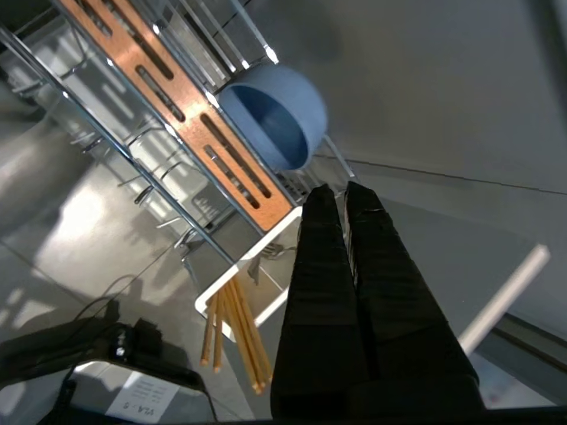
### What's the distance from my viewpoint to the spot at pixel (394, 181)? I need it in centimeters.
59.6cm from the camera.

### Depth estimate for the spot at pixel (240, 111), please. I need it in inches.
About 15.8in.

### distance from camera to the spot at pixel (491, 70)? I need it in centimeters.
Around 29.6cm.

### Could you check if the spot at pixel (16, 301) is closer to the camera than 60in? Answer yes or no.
yes

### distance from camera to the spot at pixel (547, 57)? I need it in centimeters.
Around 25.0cm.

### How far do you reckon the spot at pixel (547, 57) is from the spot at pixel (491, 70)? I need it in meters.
I'd say 0.048m.

